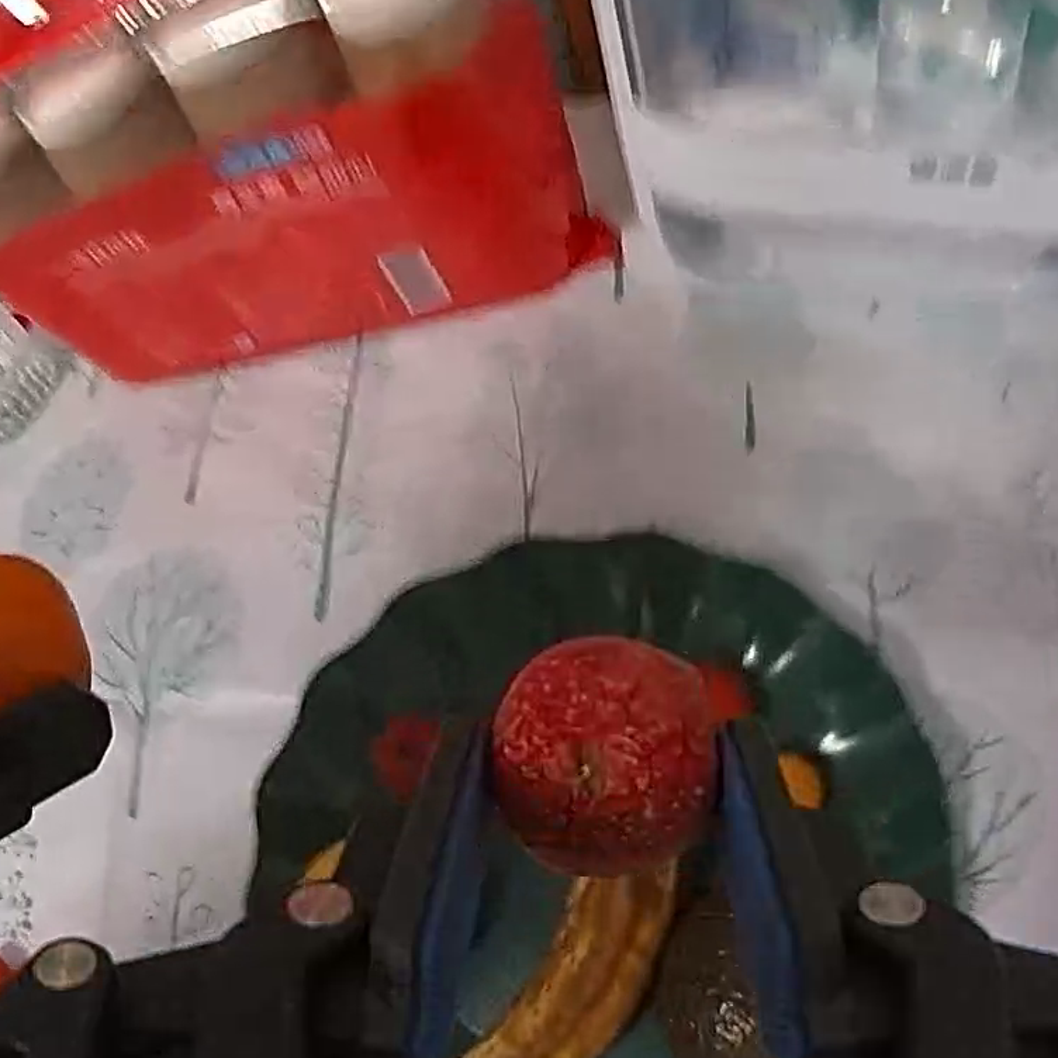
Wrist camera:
Moving at the same steady speed straight from the camera, which could the gripper reach first, the banana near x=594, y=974 or the red apple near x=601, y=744?
the red apple
Considering only the banana and the red apple, is the red apple in the foreground or the background?
the foreground
With y pointing up, when moving the mouse from the red apple to the banana, is the vertical offset negative or positive?
negative
